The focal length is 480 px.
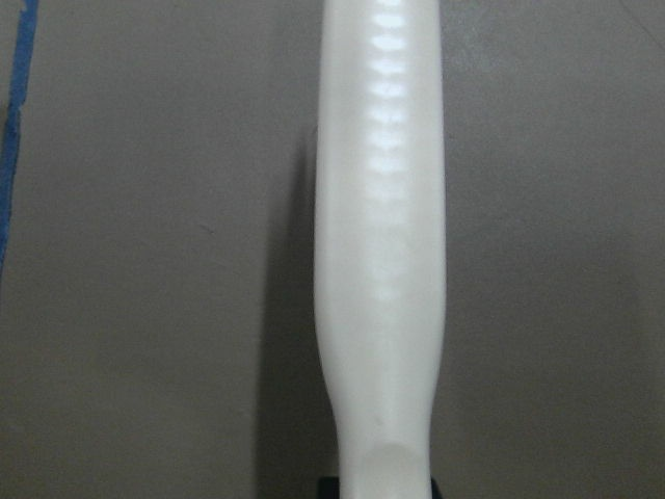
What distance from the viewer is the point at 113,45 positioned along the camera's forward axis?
0.862 ft

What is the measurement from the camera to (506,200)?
0.25 m

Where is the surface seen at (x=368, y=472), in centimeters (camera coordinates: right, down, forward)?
(0.9, 5.8, 12.4)

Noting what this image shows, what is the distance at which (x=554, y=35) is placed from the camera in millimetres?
263

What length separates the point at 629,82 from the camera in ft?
0.85

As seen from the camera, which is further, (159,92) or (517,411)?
(159,92)

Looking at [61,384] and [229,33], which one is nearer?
[61,384]

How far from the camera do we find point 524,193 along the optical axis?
25.3cm

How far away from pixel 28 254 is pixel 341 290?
0.652 feet

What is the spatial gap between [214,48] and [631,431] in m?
0.29

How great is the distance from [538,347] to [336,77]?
175 millimetres

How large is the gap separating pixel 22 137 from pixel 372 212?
0.22 m

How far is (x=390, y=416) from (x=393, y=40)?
10.9 cm

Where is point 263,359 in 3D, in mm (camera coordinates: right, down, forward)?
(-36, 56, 242)

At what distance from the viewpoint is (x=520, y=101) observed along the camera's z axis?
0.849ft

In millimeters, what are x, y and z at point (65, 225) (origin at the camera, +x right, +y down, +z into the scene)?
(-140, -12, 251)

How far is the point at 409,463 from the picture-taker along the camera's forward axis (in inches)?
4.90

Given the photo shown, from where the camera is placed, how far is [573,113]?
0.26m

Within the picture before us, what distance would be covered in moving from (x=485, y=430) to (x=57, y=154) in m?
0.26

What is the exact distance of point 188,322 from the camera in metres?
0.24
